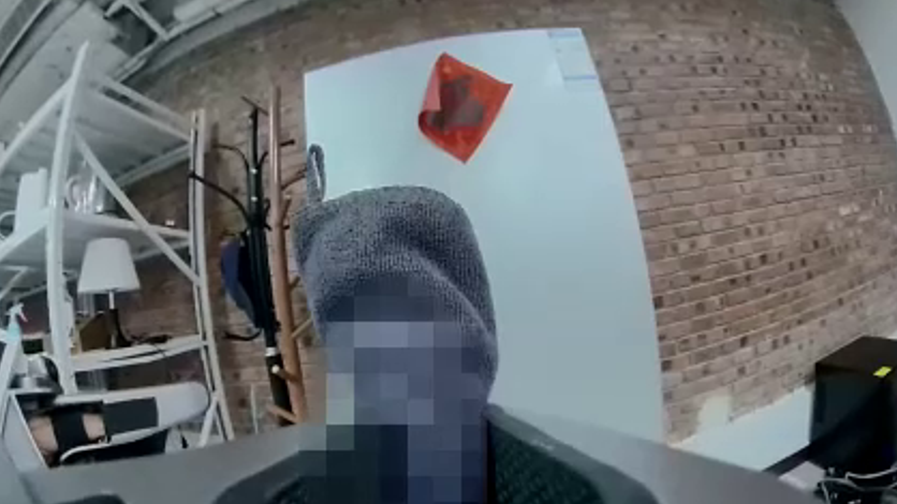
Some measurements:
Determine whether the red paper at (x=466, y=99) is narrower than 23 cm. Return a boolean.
true
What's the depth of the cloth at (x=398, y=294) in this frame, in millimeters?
99
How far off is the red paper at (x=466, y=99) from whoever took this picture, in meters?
0.490
